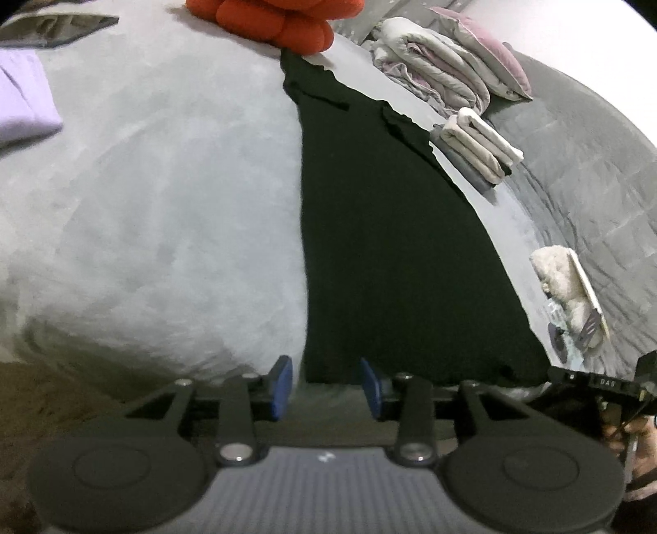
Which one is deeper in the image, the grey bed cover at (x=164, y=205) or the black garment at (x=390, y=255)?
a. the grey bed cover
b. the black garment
b

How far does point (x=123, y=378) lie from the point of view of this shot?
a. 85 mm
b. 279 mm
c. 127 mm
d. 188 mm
c

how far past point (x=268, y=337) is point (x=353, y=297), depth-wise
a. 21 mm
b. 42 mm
b

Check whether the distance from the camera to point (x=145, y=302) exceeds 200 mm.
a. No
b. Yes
a

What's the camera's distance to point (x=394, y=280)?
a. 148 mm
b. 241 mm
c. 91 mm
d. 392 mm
b

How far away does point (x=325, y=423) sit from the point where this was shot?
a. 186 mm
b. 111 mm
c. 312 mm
a

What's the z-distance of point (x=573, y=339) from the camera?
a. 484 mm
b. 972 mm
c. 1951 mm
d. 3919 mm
a

